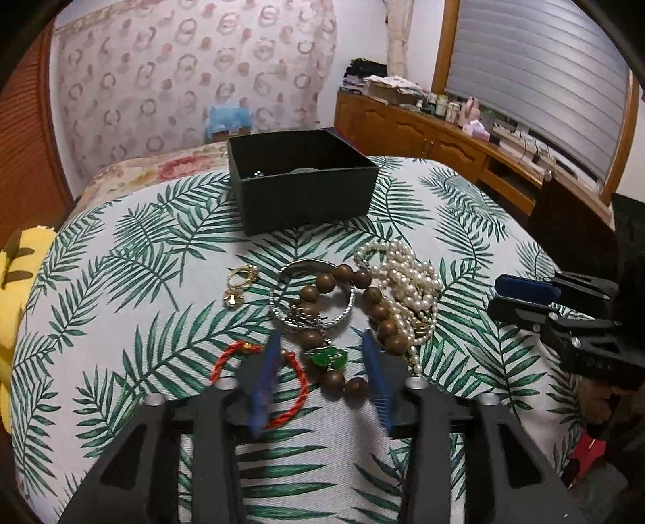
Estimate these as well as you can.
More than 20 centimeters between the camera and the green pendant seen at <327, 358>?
no
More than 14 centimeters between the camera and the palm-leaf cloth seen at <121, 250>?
yes
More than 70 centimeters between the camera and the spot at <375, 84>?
yes
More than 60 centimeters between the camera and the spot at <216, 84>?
yes
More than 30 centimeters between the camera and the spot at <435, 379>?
no
